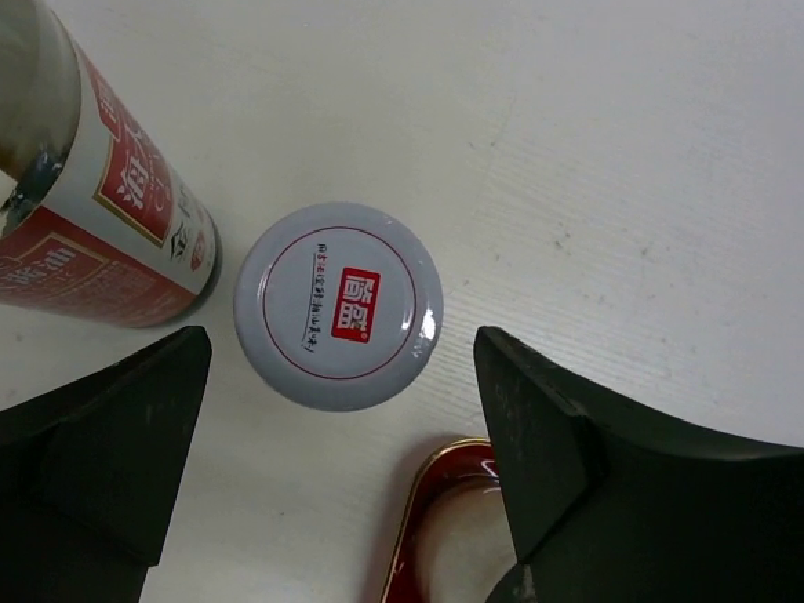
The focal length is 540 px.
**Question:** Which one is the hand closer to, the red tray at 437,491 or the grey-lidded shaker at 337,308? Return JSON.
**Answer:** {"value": "grey-lidded shaker"}

